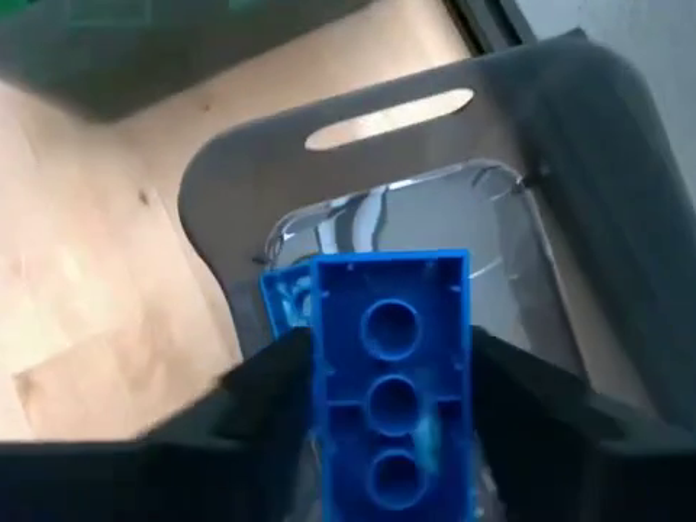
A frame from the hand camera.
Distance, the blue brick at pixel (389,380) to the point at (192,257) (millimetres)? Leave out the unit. 146
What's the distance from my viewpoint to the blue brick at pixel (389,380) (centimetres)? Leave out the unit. 9.5
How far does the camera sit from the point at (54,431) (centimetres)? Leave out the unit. 20.8
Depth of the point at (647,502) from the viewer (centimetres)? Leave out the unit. 4.9
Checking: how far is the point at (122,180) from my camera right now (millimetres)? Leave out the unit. 220
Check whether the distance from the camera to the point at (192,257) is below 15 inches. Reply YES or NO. YES
